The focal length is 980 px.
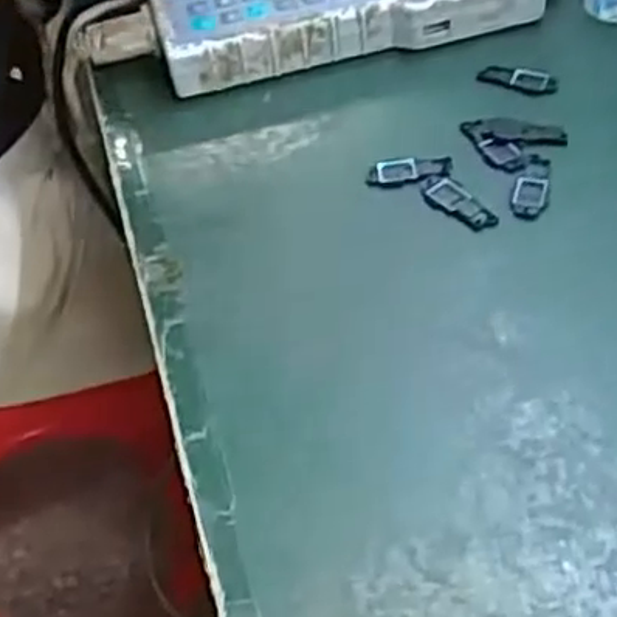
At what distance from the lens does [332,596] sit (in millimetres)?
330

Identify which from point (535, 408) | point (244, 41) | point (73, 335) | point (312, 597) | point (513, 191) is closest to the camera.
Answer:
point (312, 597)

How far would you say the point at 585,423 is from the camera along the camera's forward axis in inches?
14.08

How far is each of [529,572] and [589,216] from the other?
0.17 metres

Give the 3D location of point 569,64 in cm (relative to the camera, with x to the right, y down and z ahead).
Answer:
(13.5, -12.6, 49.8)

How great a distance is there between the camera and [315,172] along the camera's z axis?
463mm

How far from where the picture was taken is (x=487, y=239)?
42.3 centimetres

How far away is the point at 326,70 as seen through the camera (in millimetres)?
511

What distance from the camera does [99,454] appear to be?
116.8 cm

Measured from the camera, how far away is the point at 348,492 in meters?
0.35

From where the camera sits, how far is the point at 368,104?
19.37 inches

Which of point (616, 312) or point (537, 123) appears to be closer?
point (616, 312)

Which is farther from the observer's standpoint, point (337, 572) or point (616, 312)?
point (616, 312)

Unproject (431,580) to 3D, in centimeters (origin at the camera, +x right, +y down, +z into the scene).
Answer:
(4.1, 9.0, 32.7)

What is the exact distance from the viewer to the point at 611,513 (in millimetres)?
334

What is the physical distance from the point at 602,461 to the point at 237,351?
0.15 m

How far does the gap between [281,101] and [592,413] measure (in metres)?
0.24

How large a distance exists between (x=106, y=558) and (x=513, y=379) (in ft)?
2.85

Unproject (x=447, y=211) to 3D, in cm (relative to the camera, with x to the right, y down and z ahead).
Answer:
(6.2, -4.3, 43.6)

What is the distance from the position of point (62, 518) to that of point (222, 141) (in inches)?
31.25

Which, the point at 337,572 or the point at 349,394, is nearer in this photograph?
the point at 337,572

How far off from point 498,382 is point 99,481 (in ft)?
2.86

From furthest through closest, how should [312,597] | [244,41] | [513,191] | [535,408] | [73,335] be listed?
[73,335]
[244,41]
[513,191]
[535,408]
[312,597]
